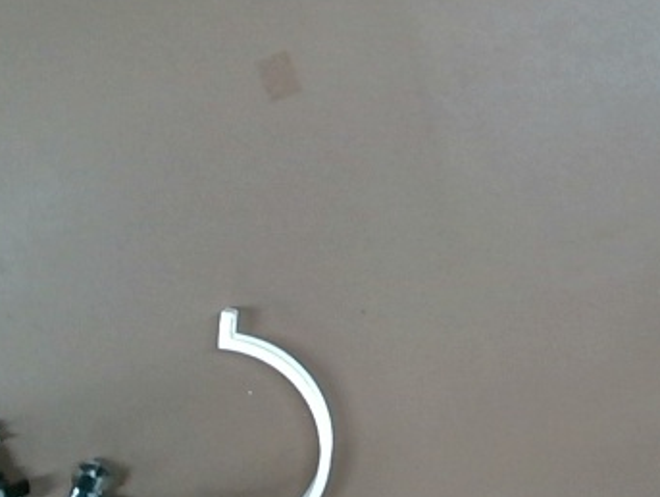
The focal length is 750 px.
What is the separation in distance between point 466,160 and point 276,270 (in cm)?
15.6

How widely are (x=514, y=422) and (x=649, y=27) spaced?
0.989 feet

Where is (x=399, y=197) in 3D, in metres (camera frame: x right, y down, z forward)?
(0.050, -0.036, 0.530)

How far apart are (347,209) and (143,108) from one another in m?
0.157

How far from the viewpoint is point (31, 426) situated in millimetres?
556

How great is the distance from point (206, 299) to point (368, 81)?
0.628 ft

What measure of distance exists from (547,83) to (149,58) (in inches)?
10.97

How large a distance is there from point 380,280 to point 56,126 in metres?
0.248

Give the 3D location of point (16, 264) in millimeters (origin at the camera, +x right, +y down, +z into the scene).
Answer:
(-218, 12, 549)

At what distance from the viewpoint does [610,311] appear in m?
0.526

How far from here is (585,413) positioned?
20.96 inches

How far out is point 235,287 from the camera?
21.30 inches

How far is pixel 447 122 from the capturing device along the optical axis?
0.525m

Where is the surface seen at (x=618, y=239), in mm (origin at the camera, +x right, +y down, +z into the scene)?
(210, -6, 523)

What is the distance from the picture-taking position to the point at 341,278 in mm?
536

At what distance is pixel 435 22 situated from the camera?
20.50 inches

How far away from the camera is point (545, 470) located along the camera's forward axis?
0.537 meters

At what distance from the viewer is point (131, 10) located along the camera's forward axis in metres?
0.533
